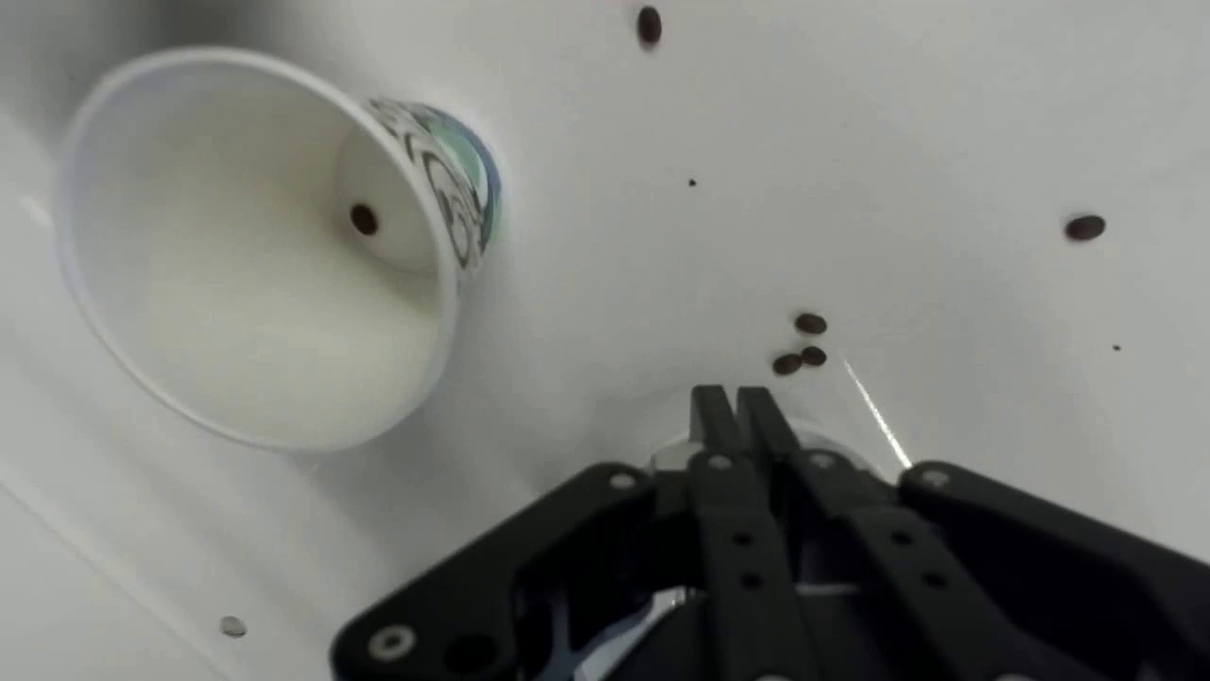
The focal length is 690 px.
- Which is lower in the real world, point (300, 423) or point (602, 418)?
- Point (602, 418).
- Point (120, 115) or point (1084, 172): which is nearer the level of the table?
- Point (1084, 172).
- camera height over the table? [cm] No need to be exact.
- Around 25 cm.
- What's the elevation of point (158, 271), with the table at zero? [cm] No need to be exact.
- Around 10 cm.
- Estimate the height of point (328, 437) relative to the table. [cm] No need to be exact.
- Around 11 cm.
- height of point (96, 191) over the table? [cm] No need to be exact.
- Around 11 cm.
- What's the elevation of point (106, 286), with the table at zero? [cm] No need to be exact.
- Around 11 cm.
